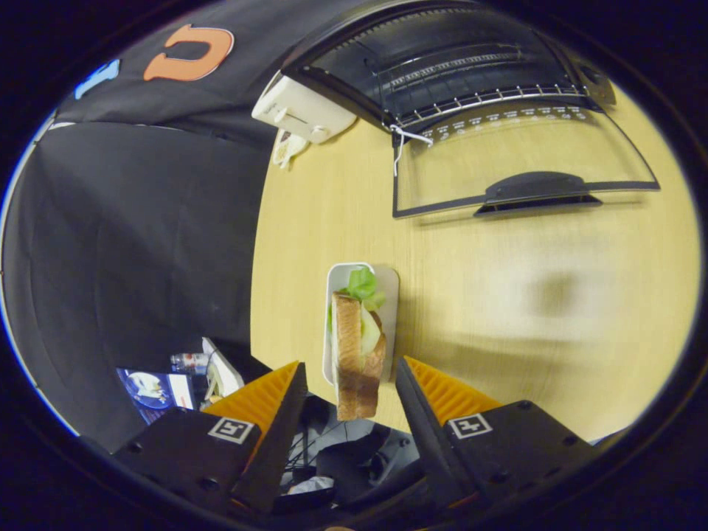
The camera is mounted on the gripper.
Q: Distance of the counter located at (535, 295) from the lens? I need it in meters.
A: roughly 0.14 meters
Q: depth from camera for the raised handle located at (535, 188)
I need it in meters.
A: roughly 0.13 meters
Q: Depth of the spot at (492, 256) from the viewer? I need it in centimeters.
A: roughly 17 centimeters
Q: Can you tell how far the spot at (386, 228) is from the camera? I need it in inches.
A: roughly 10 inches
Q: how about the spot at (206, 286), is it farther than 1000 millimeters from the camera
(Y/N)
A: N
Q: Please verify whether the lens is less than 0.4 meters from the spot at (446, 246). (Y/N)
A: Y
